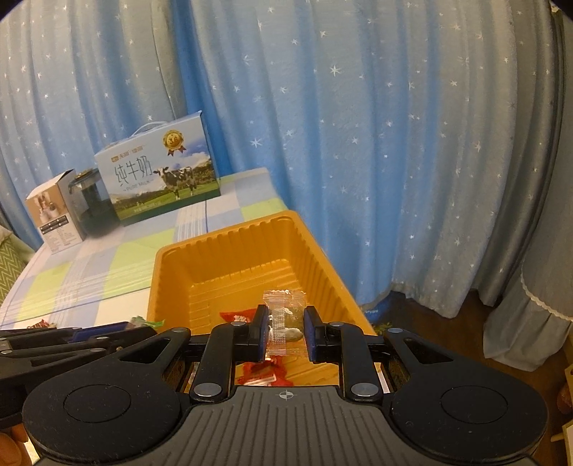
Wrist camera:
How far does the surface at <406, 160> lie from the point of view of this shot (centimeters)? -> About 79.0 centimeters
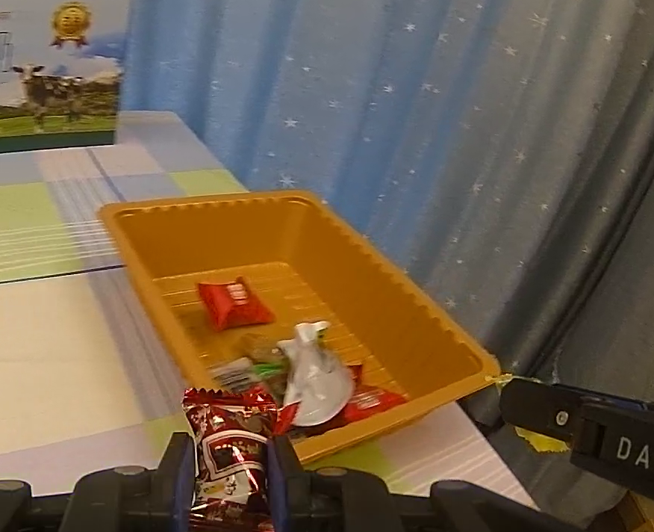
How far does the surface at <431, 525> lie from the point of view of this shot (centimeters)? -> About 9.1 centimeters
